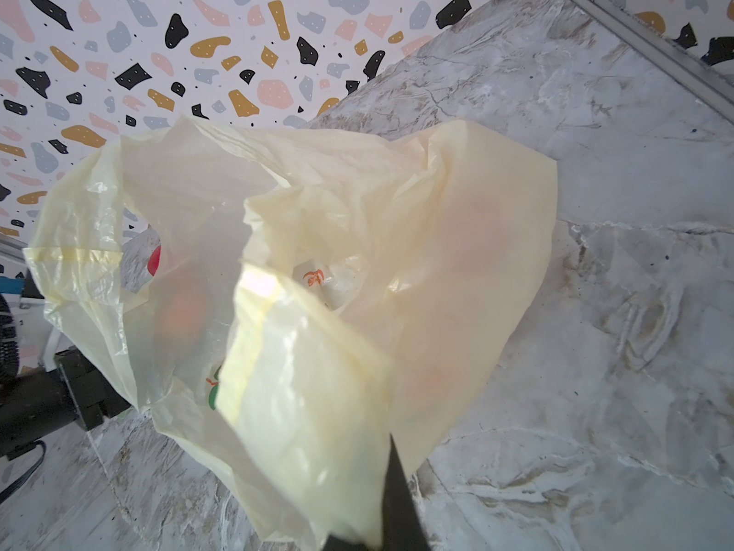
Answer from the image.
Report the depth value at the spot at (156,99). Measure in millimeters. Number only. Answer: 548
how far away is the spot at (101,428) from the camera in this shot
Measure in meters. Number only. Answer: 0.500
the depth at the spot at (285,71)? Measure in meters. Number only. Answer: 0.543
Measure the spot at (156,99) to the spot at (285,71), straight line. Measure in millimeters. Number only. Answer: 230
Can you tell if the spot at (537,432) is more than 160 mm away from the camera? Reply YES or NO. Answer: YES
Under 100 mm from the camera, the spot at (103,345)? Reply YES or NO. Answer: NO
